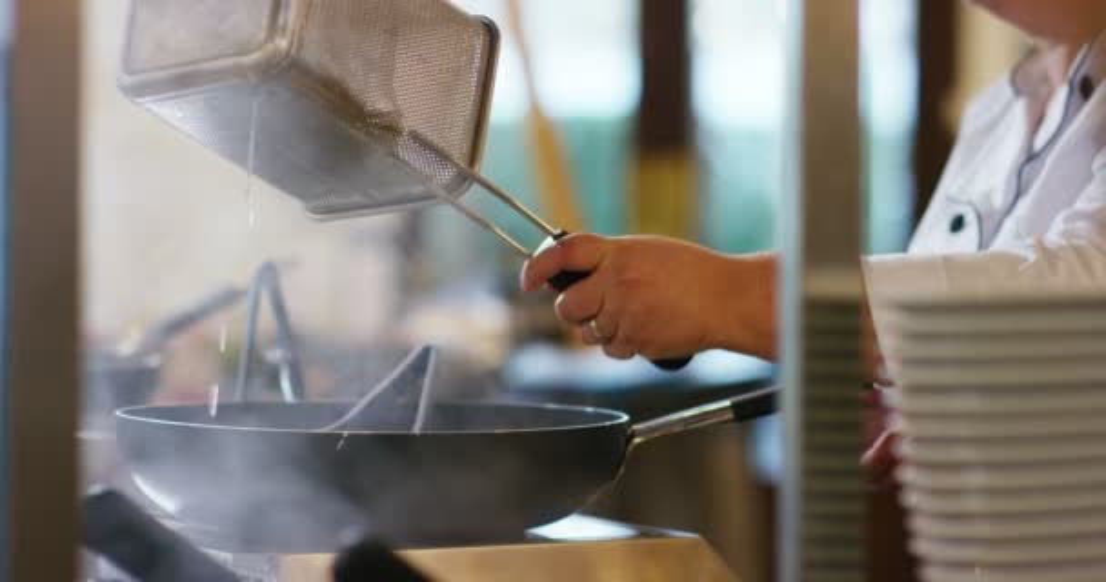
Q1. If you measured straight from the pan rim near (566, 408) to the frying pan near (384, 471) with a ruler, what would you get (m)? Number only.
A1. 0.25

Q2. How long is the pan rim near (566, 408), as best you can tell (m)? Number only.
A2. 0.31

